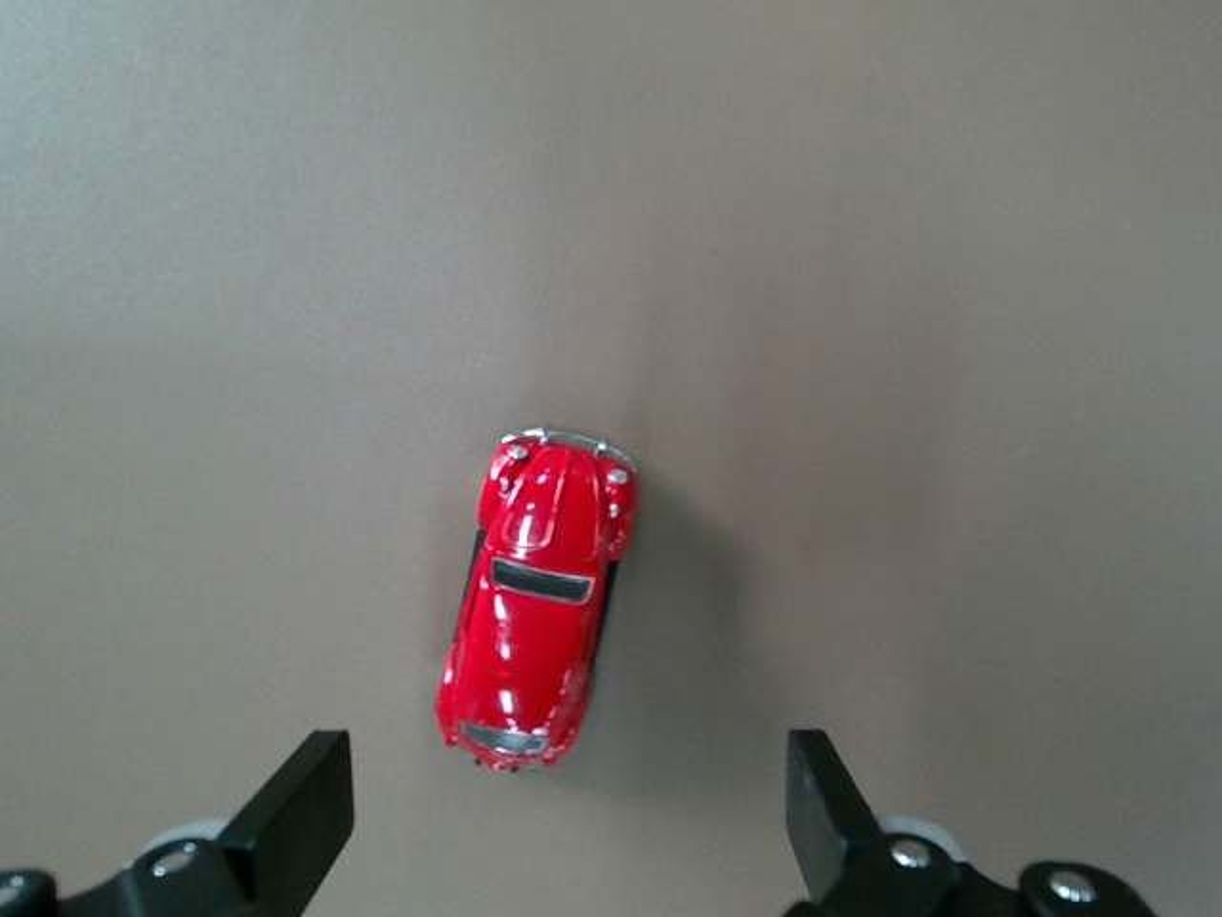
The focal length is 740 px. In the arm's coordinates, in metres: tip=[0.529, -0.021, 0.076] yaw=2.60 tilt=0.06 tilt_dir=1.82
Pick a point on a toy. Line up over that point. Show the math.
Toy: at (539, 598)
Spot straight below the gripper: (574, 650)
Error right in the picture ≈ -0.010 m
Error up in the picture ≈ 0.016 m
Picture right, in the arm's axes = (cos(yaw), sin(yaw)) = (cos(2.60), sin(2.60)) = (-0.857, 0.516)
Picture up, in the arm's axes = (-sin(yaw), cos(yaw)) = (-0.516, -0.857)
Move = error right · picture right + error up · picture up = -0.010 · (-0.857, 0.516) + 0.016 · (-0.516, -0.857) = (0.000, -0.019) m
Target = tip + move = (0.529, -0.021) + (0.000, -0.019) = (0.529, -0.040) m
Distance to move = √(0.000² + (-0.019)²) = 0.019 m
Lined up to begin with (within 0.02 m)? 0.019 < 0.02, so yes
